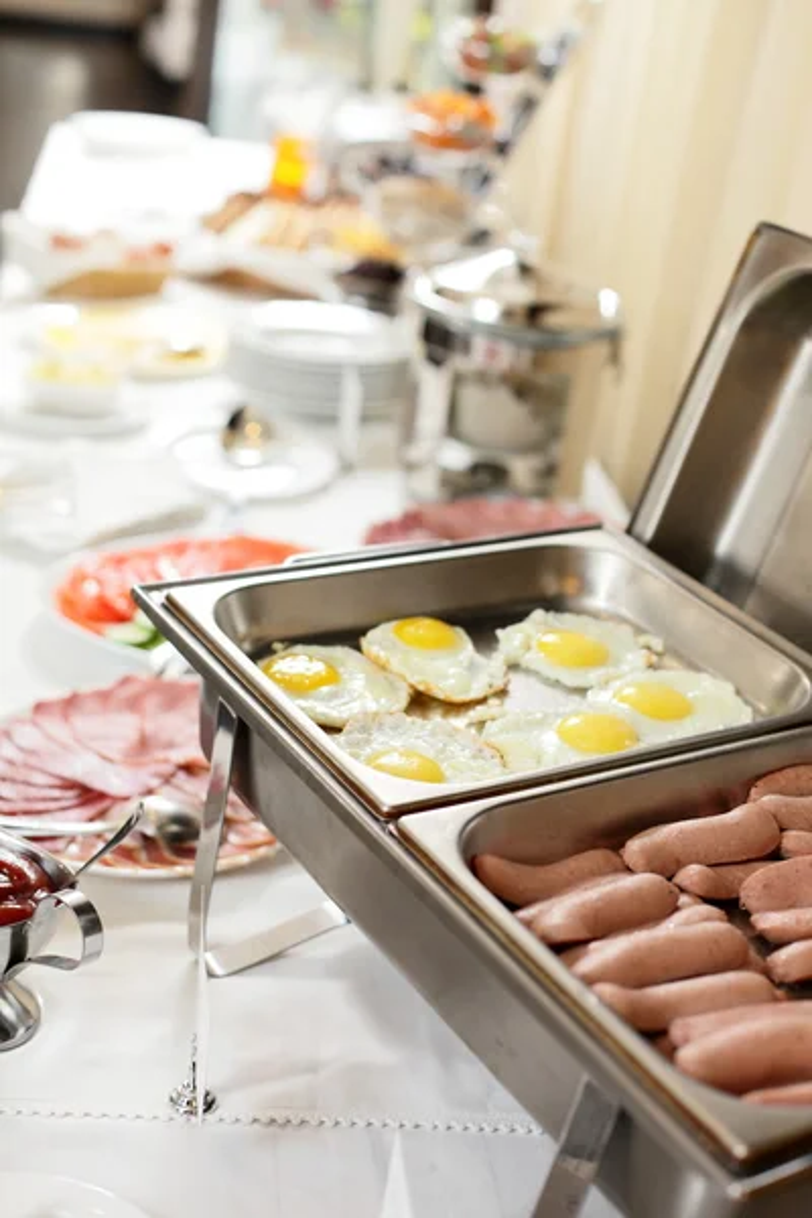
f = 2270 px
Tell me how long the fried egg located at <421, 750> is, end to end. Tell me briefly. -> Roughly 0.12 meters at its longest.
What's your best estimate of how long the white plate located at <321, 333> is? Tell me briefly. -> I make the white plate located at <321, 333> about 0.20 meters.
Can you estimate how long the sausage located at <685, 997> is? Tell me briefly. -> Maybe 0.11 meters.
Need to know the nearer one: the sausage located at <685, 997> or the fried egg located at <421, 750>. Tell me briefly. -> I'd say the sausage.
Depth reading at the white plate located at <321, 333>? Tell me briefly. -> Looks like 2.63 meters.
